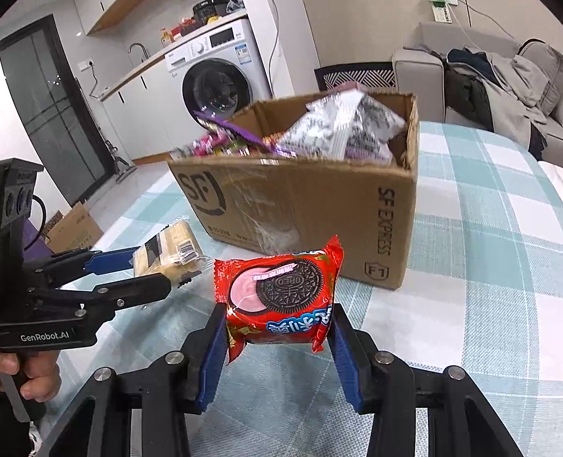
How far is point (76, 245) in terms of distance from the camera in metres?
1.246

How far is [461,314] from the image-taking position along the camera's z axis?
0.155 m

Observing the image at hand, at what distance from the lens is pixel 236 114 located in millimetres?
291

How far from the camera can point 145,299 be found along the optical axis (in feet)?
0.536

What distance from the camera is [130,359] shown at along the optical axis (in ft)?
0.631

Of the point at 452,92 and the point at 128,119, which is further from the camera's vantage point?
the point at 128,119

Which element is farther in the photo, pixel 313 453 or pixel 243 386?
pixel 243 386

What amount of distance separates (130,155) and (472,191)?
10.152 feet

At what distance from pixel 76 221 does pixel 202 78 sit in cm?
125.9

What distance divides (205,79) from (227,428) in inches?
71.33

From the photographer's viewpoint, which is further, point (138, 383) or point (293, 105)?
point (293, 105)

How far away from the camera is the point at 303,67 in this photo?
1448 millimetres

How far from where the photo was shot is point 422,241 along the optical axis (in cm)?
22.0

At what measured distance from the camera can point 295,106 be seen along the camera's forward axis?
30.2 cm

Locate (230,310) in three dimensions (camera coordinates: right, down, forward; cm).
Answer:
(-2.2, 3.5, 10.3)

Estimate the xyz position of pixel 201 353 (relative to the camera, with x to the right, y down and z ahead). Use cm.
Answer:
(-2.7, 4.2, 7.4)

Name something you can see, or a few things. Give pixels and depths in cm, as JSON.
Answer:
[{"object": "red Oreo pack", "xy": [279, 298], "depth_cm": 10.5}]

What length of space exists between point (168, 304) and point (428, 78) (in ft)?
3.830
